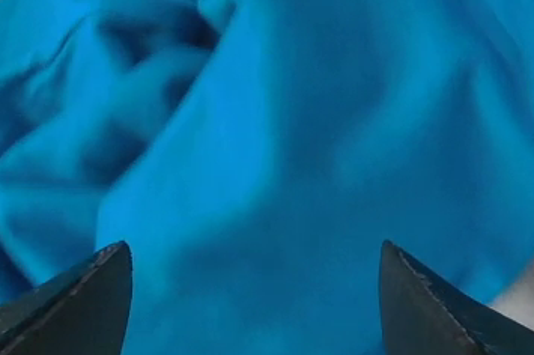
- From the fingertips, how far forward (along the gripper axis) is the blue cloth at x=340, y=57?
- Looks like 3.8 centimetres.
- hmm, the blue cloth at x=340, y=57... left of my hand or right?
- Going by the photo, right.
